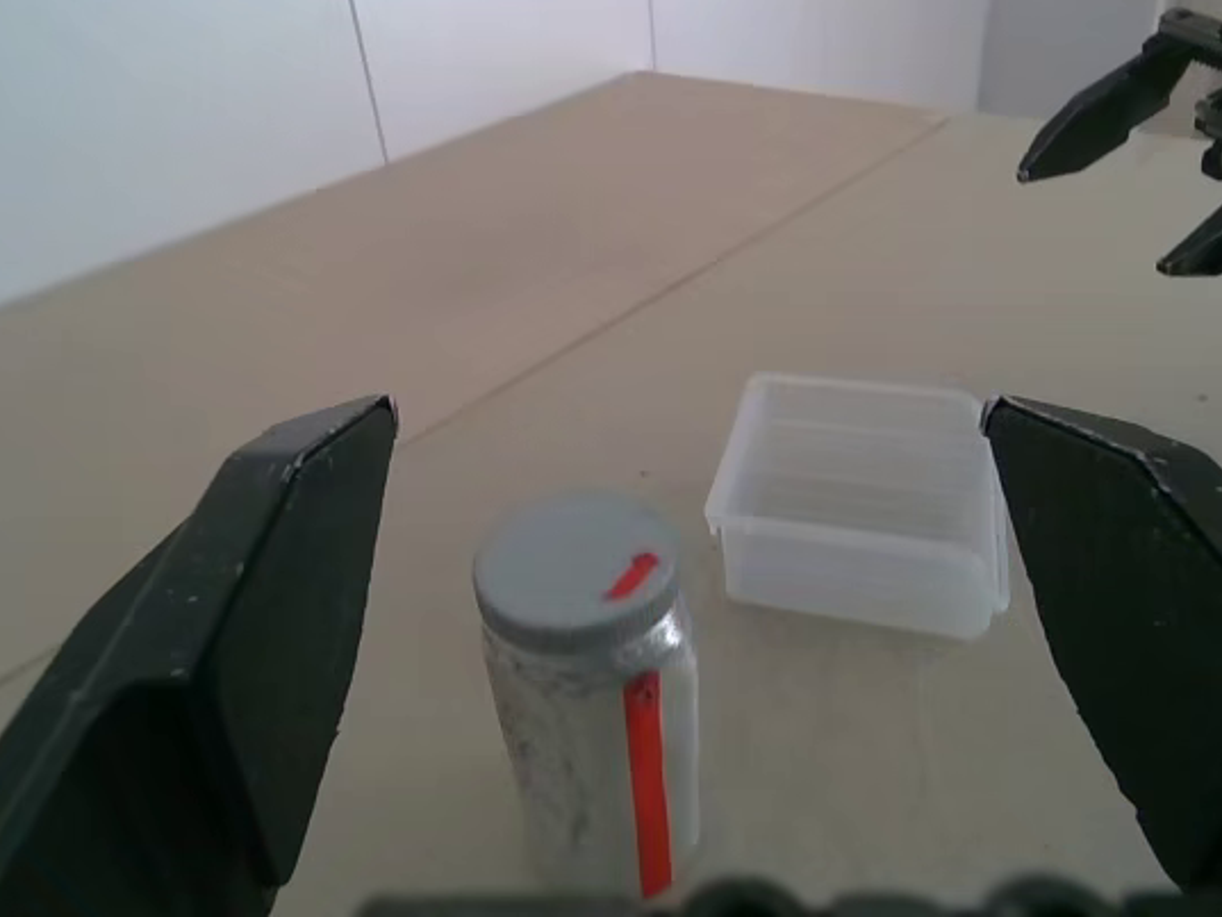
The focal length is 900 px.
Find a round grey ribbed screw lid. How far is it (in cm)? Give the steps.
Location: (574, 574)
Edges: (474, 572), (676, 572)
Apparent size = 676 - 474 = 202 px
Actual size ≈ 4.8 cm
Depth = focal length · actual size / apparent size = 900 · 4.8 / 202 = 21.4 cm
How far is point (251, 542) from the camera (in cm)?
6.7
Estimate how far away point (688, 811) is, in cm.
24.8
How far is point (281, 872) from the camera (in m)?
0.069
